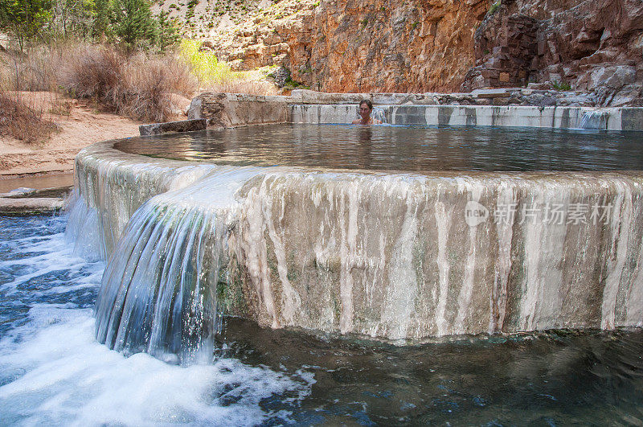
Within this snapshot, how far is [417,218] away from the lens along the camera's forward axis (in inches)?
79.5

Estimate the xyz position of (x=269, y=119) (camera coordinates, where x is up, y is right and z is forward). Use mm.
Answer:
(1978, -1090, 9156)

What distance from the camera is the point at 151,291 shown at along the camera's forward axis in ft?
7.45

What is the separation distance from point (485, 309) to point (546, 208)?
0.55 m

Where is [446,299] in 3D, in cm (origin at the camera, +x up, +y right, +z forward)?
(-41, 60, 209)

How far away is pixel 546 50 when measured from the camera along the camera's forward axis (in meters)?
15.0

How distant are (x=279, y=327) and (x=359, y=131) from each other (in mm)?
5262

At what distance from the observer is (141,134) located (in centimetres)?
593

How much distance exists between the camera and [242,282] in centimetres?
230

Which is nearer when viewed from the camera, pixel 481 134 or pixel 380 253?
pixel 380 253

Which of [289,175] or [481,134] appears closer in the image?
[289,175]

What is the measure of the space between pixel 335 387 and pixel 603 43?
14.9m

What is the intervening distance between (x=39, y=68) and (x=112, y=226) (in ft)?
31.4

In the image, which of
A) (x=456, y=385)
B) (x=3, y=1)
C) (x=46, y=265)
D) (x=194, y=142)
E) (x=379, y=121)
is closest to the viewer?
(x=456, y=385)

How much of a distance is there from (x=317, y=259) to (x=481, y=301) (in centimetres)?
81

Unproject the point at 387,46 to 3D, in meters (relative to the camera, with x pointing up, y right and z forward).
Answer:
(9.73, 3.86, 25.34)

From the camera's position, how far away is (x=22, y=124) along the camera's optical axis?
27.2 ft

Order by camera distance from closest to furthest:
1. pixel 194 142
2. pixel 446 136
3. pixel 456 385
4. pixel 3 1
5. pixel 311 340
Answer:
pixel 456 385
pixel 311 340
pixel 194 142
pixel 446 136
pixel 3 1

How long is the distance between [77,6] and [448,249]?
59.9 feet

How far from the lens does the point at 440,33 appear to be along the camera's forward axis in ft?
71.3

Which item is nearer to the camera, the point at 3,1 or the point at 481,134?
the point at 481,134

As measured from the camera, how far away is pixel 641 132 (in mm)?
6734

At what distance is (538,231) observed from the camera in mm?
2041
